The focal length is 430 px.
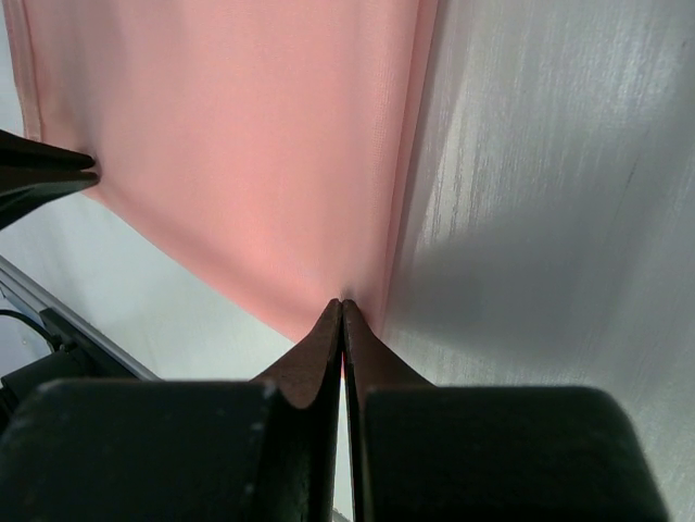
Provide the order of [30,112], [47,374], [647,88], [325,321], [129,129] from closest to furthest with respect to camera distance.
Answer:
[647,88] → [325,321] → [129,129] → [30,112] → [47,374]

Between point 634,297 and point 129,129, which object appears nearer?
point 634,297

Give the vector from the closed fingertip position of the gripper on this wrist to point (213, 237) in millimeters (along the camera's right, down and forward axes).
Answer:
(-57, -28, 37)

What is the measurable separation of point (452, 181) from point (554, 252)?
30 mm

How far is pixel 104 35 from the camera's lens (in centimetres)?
18.6

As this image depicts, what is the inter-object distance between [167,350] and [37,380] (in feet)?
0.585

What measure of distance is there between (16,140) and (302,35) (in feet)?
0.535

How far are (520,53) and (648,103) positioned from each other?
1.04 inches

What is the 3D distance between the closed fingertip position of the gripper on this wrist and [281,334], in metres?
0.044

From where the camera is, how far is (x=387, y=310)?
14.1 centimetres

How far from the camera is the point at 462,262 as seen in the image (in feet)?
0.383

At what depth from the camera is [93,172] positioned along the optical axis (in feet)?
0.775

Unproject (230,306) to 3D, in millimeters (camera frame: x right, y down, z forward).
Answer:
(-57, 22, 205)

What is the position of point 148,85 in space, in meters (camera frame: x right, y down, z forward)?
(-0.085, -0.074, 0.178)

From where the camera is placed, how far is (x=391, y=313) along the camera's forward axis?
0.141m

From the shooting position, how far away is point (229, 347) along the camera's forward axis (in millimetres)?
223

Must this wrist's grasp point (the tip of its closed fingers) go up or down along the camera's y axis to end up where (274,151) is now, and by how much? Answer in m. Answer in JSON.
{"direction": "up", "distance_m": 0.055}

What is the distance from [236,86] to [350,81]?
5.0 centimetres

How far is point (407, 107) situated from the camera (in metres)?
0.109

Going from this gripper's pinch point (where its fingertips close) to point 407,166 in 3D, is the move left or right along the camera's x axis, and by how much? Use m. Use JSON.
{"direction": "right", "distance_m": 0.019}

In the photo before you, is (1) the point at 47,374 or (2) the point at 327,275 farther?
(1) the point at 47,374

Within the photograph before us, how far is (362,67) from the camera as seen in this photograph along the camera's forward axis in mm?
111

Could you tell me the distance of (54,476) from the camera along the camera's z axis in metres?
0.029

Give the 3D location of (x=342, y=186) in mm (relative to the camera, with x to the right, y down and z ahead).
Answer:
(-2, -23, 131)

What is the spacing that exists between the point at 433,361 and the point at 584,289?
0.176 ft

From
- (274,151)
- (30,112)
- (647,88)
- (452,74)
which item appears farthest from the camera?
(30,112)

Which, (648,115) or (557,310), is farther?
(557,310)
